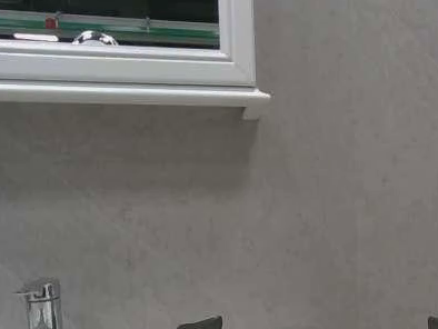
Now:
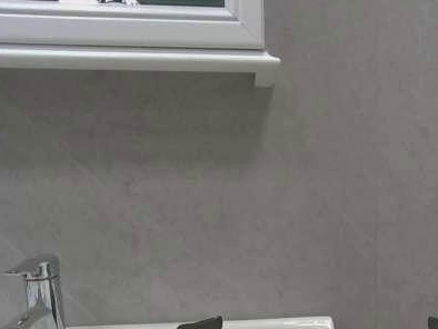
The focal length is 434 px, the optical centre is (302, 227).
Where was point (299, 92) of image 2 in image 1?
[283, 124]
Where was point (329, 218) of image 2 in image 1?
[312, 238]
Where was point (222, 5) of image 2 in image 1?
[215, 47]
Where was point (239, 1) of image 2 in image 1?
[233, 45]
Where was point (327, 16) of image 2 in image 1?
[306, 57]
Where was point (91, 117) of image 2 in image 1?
[89, 147]
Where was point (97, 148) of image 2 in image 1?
[94, 176]
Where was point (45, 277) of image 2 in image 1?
[47, 298]
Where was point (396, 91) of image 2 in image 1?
[368, 123]
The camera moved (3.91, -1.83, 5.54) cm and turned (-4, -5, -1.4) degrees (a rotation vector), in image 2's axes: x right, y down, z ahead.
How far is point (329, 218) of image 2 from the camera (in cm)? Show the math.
Match in image 1: (312, 238)
Lens distortion: small
With the camera's turn undone = (312, 238) rotated by (4, 5, 1.4) degrees = (350, 208)
Shift in x = 350 − 329 = 21 px
Pixels from centre = 350 − 302 = 48 px
Depth = (focal length × move right − pixels from centre × move ahead) / shift = (434 × 3.91 − 48 × 5.54) / 21 = (1696.94 − 265.92) / 21 = 1431.02 / 21 = 68.1 cm
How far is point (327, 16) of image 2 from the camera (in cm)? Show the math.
Match in image 1: (306, 57)
Lens distortion: small
With the camera's turn undone = (306, 57) rotated by (4, 5, 1.4) degrees = (349, 21)
Shift in x = 349 − 327 = 22 px
Pixels from centre = 349 − 302 = 47 px
Depth = (focal length × move right − pixels from centre × move ahead) / shift = (434 × 3.91 − 47 × 5.54) / 22 = (1696.94 − 260.38) / 22 = 1436.56 / 22 = 65.3 cm
